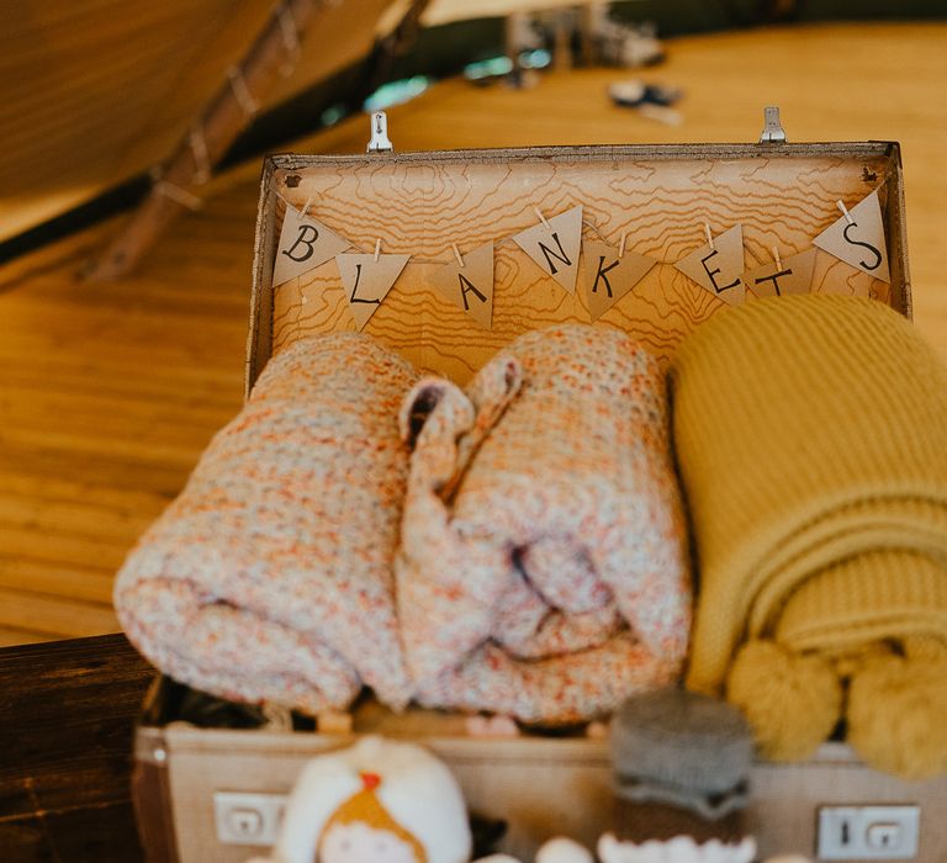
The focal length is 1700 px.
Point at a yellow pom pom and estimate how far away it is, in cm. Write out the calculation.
Location: (784, 699)
Opposite edges: (744, 646), (820, 742)
Size in the image = sqrt((820 - 744)**2 + (742 - 646)**2) = 122 px
True size ~ 8.6 cm
Distance = focal length * true size / size in the image = 1700 * 8.6 / 122 = 119.8 cm
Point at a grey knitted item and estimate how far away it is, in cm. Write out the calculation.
Location: (682, 751)
Opposite edges: (612, 728), (747, 773)
Size in the image = sqrt((747 - 612)**2 + (773 - 728)**2) = 142 px
True size ~ 9.8 cm
Distance = focal length * true size / size in the image = 1700 * 9.8 / 142 = 117.3 cm
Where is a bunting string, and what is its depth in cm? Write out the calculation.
Location: (569, 253)
Opposite edges: (278, 263), (884, 253)
Size in the image = sqrt((884 - 278)**2 + (263 - 253)**2) = 606 px
True size ~ 58.3 cm
Distance = focal length * true size / size in the image = 1700 * 58.3 / 606 = 163.5 cm
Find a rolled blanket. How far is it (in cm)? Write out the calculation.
Location: (544, 533)
Opposite edges: (529, 721), (559, 329)
Size in the image = sqrt((559 - 529)**2 + (721 - 329)**2) = 393 px
True size ~ 29.2 cm
Distance = focal length * true size / size in the image = 1700 * 29.2 / 393 = 126.3 cm
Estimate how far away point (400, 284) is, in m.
1.661
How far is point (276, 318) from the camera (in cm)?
165.5
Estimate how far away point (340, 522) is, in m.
1.274
